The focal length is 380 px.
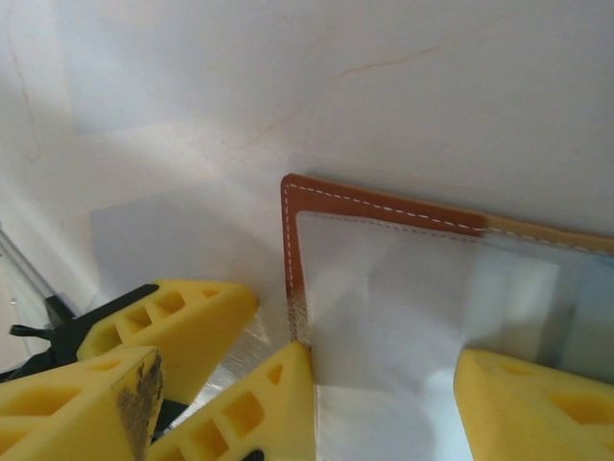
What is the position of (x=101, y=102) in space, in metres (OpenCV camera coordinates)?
(-0.101, -0.064, 0.185)

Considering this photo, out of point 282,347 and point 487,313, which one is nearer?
point 487,313

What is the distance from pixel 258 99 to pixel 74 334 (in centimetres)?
10.2

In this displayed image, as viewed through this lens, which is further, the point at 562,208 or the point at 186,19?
the point at 186,19

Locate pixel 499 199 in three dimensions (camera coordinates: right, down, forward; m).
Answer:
(0.041, -0.007, 0.080)

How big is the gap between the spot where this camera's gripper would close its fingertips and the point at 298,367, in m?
0.03

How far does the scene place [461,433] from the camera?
0.343ft

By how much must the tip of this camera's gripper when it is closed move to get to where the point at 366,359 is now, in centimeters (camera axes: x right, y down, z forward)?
(1.8, 0.8, 2.7)

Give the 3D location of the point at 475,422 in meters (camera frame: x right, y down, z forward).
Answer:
(0.039, 0.043, 0.085)

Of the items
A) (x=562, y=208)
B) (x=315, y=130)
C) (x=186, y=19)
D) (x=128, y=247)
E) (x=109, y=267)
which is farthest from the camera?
(x=109, y=267)

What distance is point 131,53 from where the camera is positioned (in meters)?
0.15

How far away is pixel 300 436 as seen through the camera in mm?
112

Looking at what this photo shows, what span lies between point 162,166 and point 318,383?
11.2 centimetres

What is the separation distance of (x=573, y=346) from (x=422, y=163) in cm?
5.1

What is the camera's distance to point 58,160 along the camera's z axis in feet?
0.84

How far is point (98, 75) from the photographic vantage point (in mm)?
179

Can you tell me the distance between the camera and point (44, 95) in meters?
0.23

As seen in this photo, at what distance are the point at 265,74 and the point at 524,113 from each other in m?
0.07

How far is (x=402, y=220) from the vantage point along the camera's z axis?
0.10m

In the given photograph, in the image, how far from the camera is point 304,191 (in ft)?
0.37

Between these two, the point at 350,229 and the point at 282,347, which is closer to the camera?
the point at 350,229

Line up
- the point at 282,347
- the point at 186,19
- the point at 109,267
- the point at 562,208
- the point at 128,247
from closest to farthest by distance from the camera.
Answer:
the point at 562,208 < the point at 186,19 < the point at 282,347 < the point at 128,247 < the point at 109,267

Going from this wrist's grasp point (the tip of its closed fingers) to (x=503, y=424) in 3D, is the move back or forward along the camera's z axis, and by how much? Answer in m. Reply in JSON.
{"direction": "back", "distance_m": 0.021}

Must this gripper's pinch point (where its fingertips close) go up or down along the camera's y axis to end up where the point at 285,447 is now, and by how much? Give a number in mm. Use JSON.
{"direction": "down", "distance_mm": 24}

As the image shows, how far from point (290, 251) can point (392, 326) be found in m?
0.04

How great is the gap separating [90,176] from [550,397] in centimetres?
24.2

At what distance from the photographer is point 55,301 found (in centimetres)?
37.8
